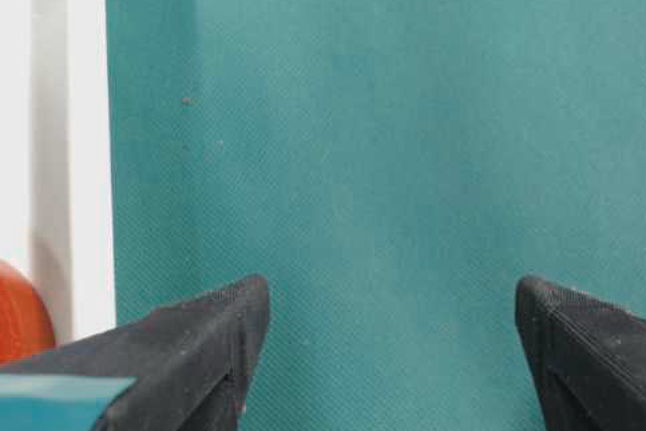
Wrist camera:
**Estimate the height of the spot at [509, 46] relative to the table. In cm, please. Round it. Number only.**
0

